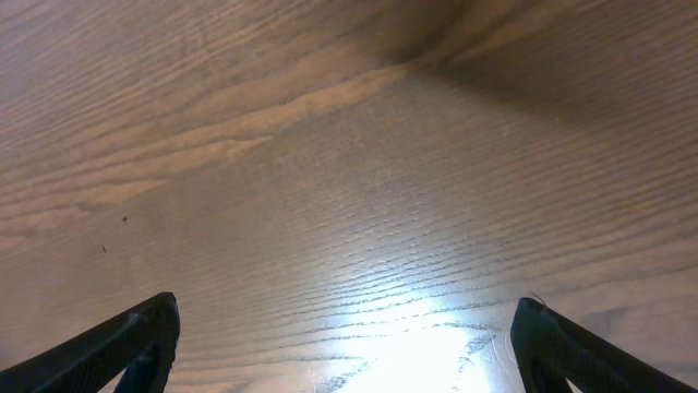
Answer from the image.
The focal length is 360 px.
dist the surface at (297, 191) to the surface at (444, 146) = 11.1 cm
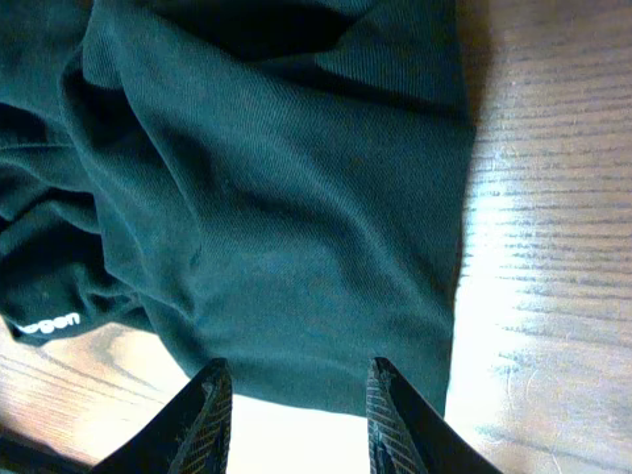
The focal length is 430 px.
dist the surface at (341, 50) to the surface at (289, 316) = 10.7 cm
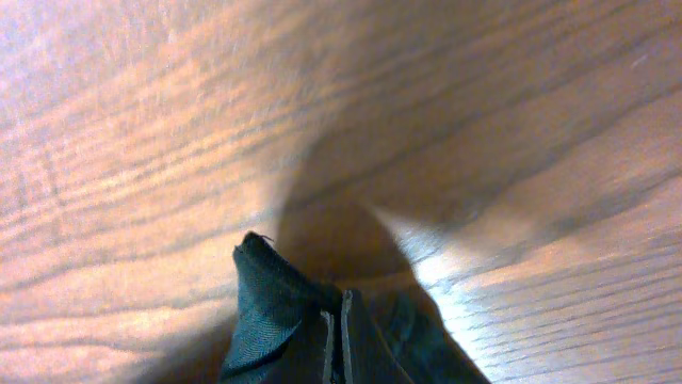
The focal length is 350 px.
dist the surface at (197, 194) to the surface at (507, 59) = 13.2 cm
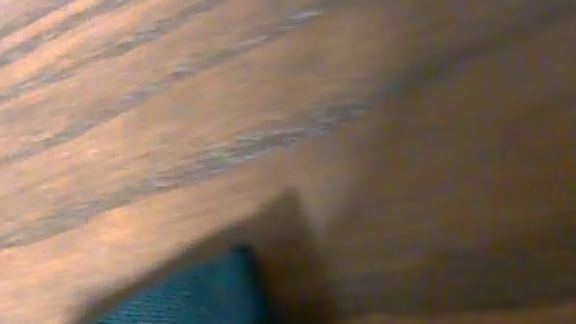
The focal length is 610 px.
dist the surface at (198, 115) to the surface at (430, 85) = 4.1 cm
